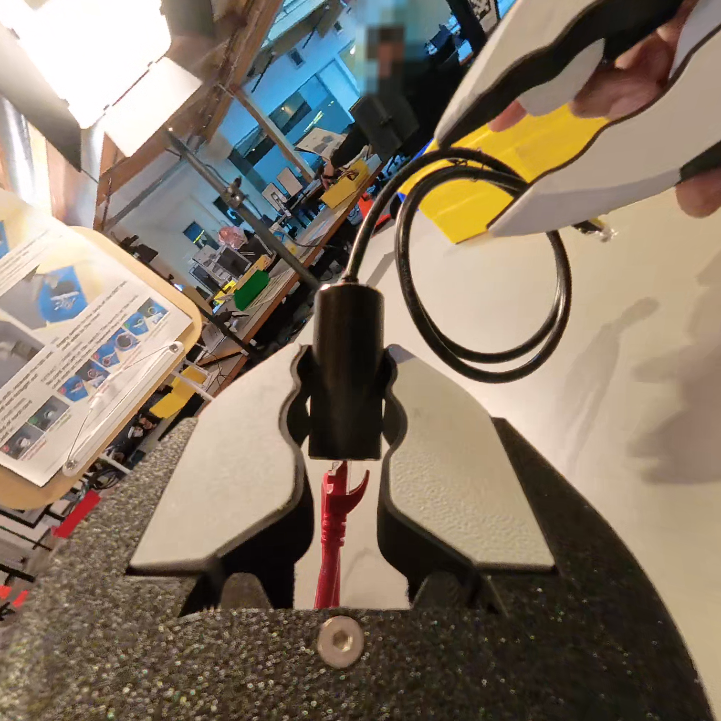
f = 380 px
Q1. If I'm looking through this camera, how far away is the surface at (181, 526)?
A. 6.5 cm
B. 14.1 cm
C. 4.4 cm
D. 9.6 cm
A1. A

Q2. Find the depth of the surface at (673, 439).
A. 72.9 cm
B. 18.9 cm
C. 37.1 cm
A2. B

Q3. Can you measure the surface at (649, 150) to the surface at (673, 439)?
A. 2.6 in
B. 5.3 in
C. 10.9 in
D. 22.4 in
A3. B

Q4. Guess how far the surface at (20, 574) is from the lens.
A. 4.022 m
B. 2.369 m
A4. A

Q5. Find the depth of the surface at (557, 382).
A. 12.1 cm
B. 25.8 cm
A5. B

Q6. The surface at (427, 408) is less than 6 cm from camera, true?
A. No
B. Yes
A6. A

